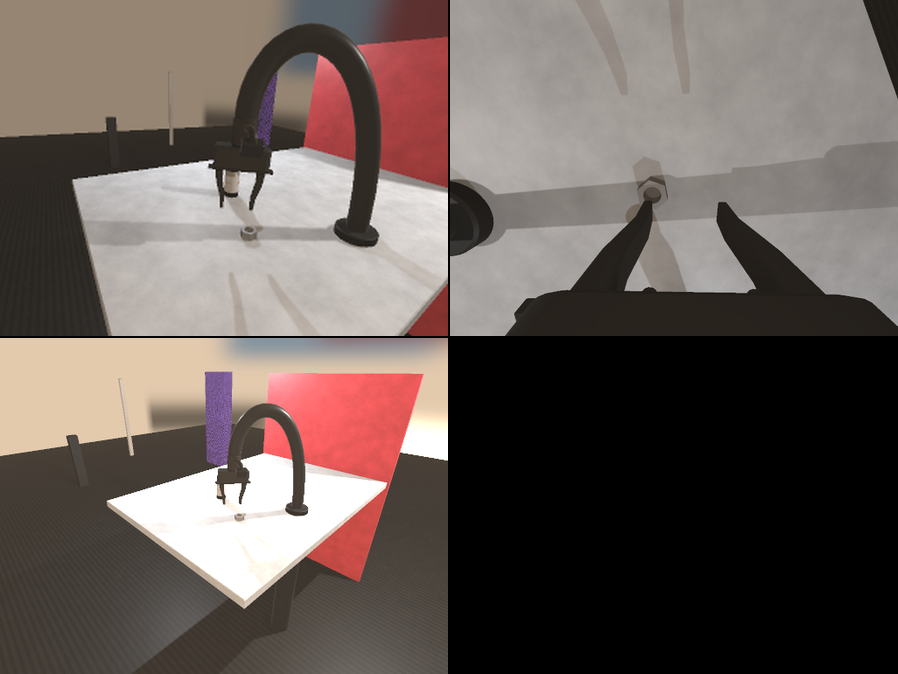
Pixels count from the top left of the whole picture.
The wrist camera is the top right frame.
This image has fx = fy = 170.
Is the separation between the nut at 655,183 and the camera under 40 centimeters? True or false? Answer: True.
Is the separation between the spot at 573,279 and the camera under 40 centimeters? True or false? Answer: True.
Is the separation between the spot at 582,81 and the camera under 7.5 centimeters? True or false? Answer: False.
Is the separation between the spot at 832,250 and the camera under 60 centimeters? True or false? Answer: True.
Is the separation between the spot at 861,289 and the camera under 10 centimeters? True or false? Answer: False.
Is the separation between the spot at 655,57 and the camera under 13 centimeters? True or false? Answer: False.
